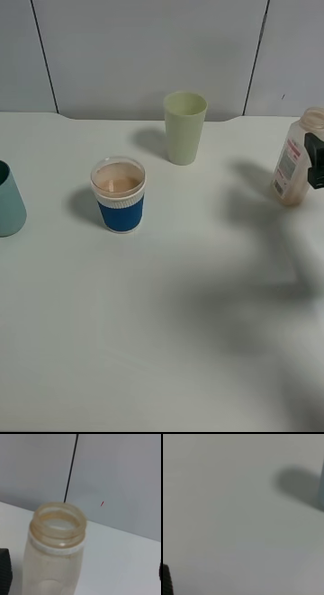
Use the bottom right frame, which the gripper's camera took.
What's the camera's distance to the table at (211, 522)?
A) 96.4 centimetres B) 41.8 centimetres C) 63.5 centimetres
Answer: B
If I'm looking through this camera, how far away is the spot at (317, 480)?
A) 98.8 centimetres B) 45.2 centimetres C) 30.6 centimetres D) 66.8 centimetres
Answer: B
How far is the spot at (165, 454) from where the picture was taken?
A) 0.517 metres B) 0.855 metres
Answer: A
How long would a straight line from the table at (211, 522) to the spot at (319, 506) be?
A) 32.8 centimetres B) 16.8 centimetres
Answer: B
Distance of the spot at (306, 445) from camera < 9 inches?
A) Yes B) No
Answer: B
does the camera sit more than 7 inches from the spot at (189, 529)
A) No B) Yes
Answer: B
